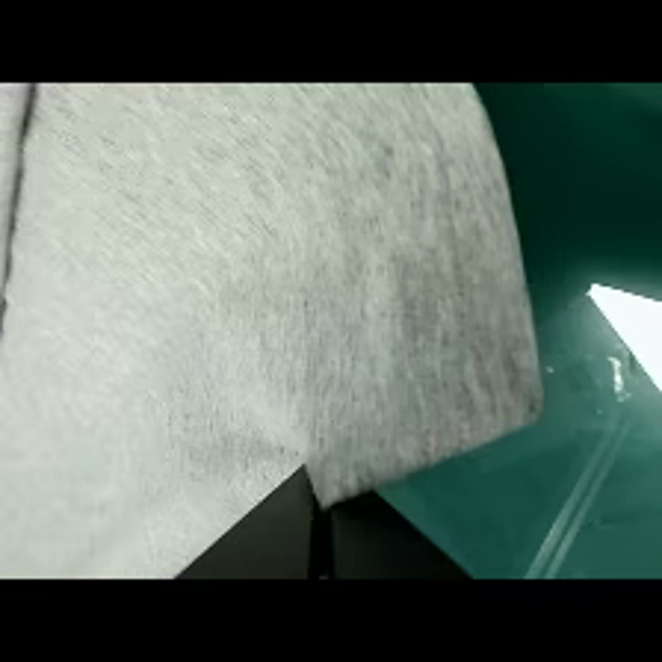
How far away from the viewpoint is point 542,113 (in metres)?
0.17

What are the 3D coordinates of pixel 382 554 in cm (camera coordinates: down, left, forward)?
(3.1, -1.6, 11.3)

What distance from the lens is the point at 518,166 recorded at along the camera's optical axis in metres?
0.17

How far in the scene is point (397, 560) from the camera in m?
0.11

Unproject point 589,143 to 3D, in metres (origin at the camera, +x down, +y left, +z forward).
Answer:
(-0.054, -0.072, 0.163)

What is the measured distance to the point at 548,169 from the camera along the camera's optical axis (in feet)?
0.56

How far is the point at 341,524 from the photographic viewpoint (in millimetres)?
128

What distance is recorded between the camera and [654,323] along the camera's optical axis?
17.5 centimetres

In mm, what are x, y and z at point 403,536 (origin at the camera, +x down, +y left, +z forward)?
(30, -20, 119)

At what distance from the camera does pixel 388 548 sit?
11.4cm

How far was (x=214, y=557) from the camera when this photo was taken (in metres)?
0.11

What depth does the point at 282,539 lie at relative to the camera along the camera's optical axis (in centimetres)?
12.0
